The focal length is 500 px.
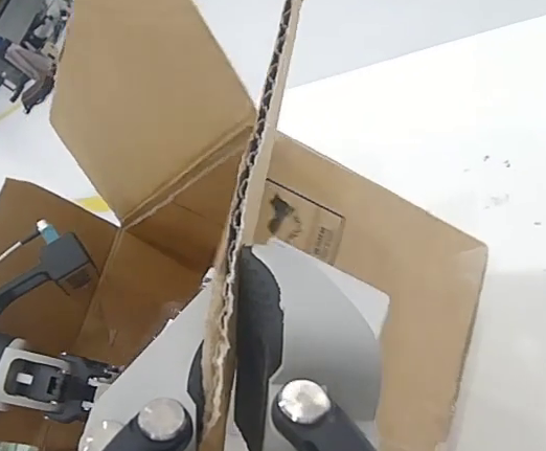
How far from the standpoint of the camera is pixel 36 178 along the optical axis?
11.380 feet

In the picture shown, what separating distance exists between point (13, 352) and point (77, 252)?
0.087 metres

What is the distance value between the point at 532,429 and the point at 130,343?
308 millimetres

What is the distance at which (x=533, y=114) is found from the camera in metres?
0.438

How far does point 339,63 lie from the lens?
1.771 meters

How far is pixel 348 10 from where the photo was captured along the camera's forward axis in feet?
6.176

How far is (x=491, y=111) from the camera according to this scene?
0.469m

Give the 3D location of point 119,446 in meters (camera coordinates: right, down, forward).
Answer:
(-0.026, 0.036, 0.078)

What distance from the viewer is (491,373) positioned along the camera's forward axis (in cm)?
35.4

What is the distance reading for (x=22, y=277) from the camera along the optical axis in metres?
0.371

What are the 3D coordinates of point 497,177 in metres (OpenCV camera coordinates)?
(0.185, -0.040, 0.433)

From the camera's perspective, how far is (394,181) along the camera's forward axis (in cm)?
50.8

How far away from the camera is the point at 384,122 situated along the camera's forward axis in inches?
21.97

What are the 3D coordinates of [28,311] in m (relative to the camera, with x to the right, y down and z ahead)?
(-0.203, 0.069, 0.396)

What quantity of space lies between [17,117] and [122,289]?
4.993 m
